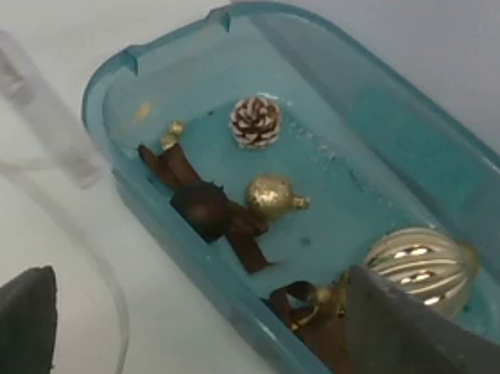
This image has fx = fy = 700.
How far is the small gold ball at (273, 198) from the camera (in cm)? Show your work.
True size ≈ 3.8 cm
Edge pixels: (254, 179), (288, 213)
Apparent size = √((288 - 254)² + (213 - 179)²) = 48 px
Depth = focal length · true size / apparent size = 700 · 3.8 / 48 = 55.4 cm
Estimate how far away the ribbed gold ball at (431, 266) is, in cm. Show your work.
True size ≈ 6.8 cm
Edge pixels: (383, 239), (470, 288)
Apparent size = √((470 - 383)² + (288 - 239)²) = 100 px
Depth = focal length · true size / apparent size = 700 · 6.8 / 100 = 47.6 cm
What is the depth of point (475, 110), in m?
0.547
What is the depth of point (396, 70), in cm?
60.0
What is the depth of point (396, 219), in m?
0.586
